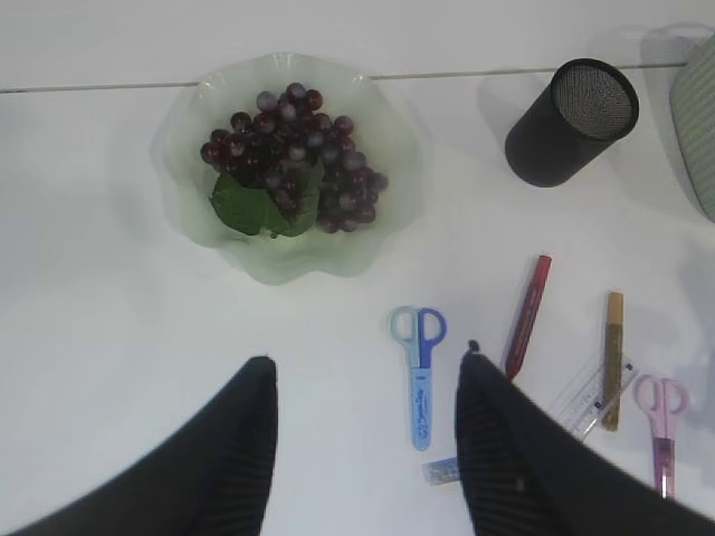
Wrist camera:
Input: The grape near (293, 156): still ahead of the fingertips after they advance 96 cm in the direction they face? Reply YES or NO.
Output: NO
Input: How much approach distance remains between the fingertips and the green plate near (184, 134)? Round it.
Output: About 37 cm
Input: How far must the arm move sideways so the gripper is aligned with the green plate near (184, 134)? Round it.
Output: 15 cm left
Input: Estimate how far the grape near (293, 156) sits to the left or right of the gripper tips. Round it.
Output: 6 cm left
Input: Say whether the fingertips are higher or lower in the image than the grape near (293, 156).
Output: Lower
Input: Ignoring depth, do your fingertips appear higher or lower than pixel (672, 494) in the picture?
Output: Higher
